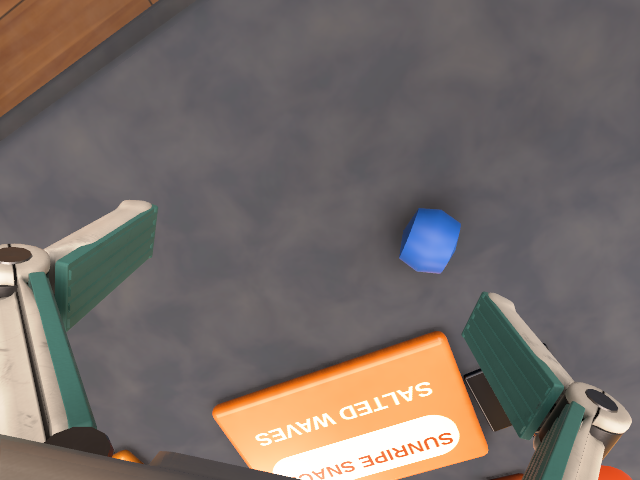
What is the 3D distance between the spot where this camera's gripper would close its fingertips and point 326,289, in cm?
12.8

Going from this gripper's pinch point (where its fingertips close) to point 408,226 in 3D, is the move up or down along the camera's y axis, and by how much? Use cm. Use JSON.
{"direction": "up", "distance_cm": 2.3}

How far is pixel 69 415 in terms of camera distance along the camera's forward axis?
68mm

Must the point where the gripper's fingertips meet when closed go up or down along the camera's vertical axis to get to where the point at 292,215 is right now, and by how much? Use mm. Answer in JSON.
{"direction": "up", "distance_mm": 32}

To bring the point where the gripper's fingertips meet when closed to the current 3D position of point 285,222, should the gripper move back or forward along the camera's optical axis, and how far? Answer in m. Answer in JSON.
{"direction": "forward", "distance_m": 0.106}

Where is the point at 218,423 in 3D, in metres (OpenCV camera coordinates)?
(-0.088, 0.159, 0.335)

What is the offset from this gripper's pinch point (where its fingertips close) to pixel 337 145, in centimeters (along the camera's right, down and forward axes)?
(1.2, -7.7, 8.4)

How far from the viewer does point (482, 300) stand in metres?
0.17

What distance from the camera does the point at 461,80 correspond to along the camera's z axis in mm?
240

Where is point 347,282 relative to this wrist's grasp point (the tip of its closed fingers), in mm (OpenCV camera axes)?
(22, 18, 123)

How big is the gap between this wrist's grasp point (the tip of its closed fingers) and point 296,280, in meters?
0.13

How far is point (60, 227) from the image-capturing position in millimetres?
283

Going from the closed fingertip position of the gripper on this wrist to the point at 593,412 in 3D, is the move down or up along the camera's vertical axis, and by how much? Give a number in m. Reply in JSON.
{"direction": "down", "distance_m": 0.035}

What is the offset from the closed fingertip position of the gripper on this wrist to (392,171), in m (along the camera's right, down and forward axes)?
(0.050, -0.061, 0.090)

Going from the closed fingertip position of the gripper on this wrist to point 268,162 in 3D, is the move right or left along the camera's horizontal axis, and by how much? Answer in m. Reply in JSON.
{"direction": "left", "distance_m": 0.034}

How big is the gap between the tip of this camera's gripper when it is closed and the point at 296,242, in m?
0.11

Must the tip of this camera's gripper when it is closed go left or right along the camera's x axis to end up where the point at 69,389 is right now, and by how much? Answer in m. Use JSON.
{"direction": "left", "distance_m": 0.047}

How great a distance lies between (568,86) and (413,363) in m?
0.22

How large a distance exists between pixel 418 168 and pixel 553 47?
10.3 cm

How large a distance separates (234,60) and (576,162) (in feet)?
0.76
